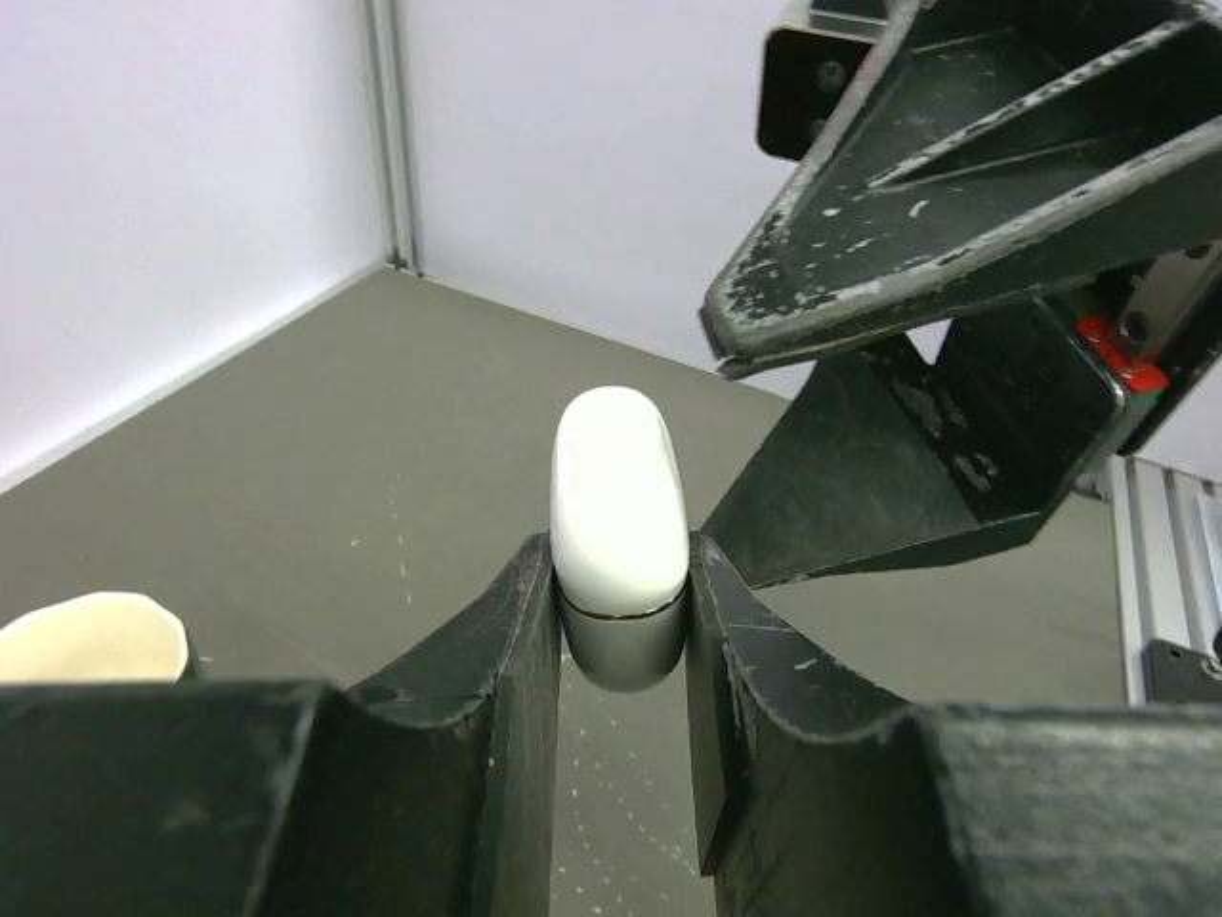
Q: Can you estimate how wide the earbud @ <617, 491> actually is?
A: 2.1 cm.
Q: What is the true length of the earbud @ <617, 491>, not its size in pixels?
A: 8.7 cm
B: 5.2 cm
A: B
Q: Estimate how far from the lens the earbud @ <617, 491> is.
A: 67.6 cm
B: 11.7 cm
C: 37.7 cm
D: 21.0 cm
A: B
